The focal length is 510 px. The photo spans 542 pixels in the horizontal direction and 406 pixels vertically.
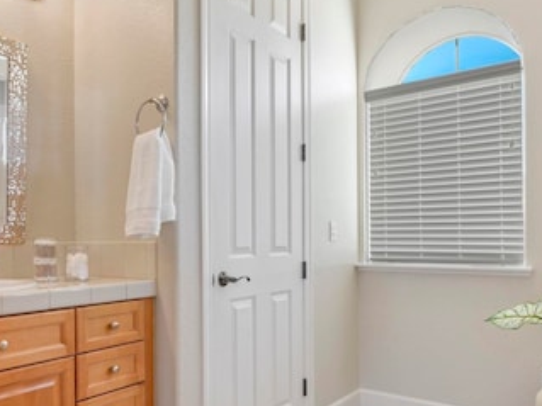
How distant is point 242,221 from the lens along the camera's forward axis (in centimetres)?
230

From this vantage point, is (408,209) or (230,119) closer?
(230,119)

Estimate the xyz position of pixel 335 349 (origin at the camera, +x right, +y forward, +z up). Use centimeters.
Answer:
(38, 298, -87)

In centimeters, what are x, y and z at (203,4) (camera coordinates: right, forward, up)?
(-28, 209, 79)

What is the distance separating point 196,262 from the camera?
2.00 meters

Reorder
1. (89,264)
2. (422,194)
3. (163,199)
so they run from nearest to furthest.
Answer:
(163,199)
(89,264)
(422,194)

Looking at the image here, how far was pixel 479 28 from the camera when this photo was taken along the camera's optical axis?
309 centimetres

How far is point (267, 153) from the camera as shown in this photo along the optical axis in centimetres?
249

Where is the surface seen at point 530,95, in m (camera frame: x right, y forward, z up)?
(1.33, 2.77, 0.54)

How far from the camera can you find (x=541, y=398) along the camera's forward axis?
2.22m

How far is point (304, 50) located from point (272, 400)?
1827 millimetres

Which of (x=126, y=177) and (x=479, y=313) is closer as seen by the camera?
(x=126, y=177)

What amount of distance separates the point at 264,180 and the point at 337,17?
1.29 metres

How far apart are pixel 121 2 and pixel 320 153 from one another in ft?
4.29

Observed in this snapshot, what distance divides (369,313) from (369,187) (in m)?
0.79

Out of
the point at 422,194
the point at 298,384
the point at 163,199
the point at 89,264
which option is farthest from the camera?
the point at 422,194

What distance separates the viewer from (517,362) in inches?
107

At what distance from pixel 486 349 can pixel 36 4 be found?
2820 mm

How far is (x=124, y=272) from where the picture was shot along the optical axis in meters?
2.07

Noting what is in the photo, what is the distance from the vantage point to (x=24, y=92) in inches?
84.8

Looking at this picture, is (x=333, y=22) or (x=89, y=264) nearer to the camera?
(x=89, y=264)

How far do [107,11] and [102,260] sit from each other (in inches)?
42.6

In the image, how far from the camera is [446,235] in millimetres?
2993
